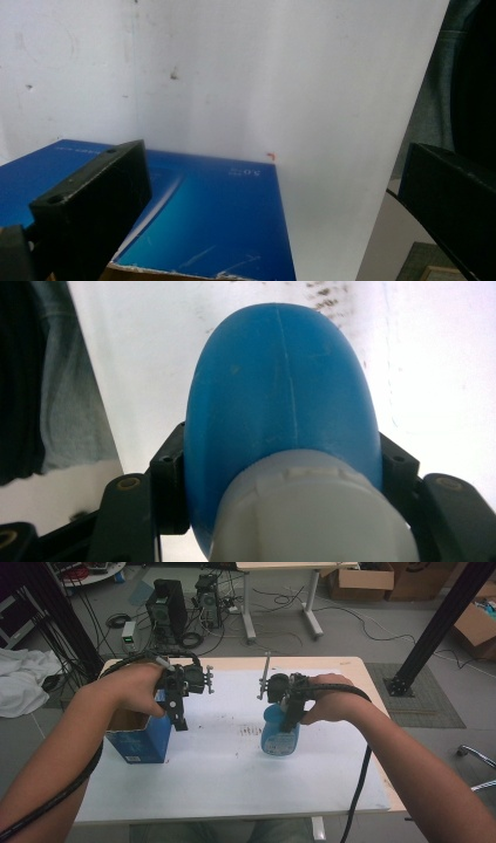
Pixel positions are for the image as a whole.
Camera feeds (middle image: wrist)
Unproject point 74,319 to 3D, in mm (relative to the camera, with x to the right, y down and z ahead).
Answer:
(-242, -142, 352)

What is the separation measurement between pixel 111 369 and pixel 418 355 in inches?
12.41

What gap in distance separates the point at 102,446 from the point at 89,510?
753mm

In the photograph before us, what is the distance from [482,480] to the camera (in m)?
0.30

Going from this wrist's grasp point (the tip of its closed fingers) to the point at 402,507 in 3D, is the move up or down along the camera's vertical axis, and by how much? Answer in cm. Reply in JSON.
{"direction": "down", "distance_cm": 2.0}

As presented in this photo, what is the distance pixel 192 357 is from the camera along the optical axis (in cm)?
25.6

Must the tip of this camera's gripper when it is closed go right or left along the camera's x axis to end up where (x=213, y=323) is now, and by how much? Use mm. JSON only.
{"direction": "left", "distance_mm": 42}

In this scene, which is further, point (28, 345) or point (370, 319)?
point (28, 345)

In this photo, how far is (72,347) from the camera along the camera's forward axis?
35.6 centimetres

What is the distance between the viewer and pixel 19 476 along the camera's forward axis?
364mm

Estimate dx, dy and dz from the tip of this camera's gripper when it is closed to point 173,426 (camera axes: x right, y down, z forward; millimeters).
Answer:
(-87, 0, 157)

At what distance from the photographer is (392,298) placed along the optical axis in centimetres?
25.0

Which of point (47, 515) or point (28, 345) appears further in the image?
point (47, 515)

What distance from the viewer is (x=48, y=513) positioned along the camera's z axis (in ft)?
3.11

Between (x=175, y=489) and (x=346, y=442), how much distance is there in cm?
5.3

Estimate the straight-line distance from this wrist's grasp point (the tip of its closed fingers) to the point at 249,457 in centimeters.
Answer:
4.4

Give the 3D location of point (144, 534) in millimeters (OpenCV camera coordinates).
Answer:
(-23, 25, 55)

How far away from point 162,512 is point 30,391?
35.4 centimetres

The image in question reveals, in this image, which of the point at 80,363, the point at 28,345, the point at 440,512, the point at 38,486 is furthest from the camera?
the point at 38,486

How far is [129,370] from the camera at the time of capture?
25.6cm

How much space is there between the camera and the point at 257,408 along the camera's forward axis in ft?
0.23

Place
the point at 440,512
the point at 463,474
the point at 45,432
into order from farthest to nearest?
1. the point at 45,432
2. the point at 463,474
3. the point at 440,512

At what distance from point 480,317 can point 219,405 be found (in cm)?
32.0

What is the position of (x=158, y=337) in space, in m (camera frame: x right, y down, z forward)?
(-0.088, -0.082, 0.251)

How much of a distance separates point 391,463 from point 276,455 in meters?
0.04

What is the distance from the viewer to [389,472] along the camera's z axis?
7.9 cm

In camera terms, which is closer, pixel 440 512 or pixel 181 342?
pixel 440 512
